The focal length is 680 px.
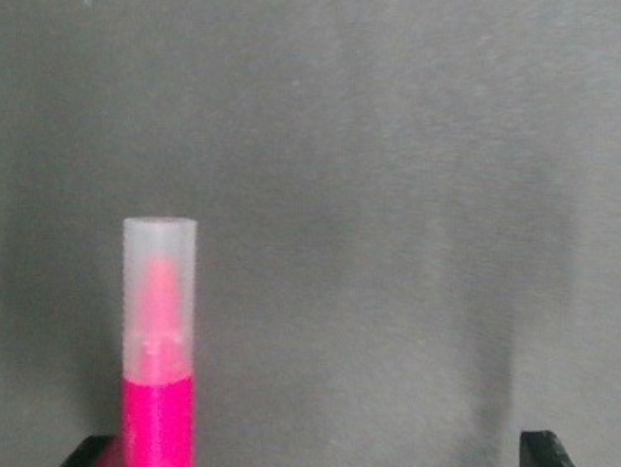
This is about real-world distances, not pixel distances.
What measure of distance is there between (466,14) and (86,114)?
0.292 feet

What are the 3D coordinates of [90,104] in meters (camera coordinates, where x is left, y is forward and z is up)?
(0.049, 0.157, 0.029)

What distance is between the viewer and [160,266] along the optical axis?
155 millimetres

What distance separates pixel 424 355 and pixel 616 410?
0.163 feet

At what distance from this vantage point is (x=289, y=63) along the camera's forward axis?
154 mm

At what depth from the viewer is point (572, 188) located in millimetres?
155

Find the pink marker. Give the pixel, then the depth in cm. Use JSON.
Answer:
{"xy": [156, 460], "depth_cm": 15.0}

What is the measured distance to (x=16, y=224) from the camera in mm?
160

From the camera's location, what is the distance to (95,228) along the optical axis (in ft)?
0.524

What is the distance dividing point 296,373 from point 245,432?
1.9 centimetres

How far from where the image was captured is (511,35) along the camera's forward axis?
152 mm

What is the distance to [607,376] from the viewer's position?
6.28 inches

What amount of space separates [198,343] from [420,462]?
61 millimetres

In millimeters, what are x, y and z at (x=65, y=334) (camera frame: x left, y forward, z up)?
(56, 163, -24)

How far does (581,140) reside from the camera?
0.505 ft
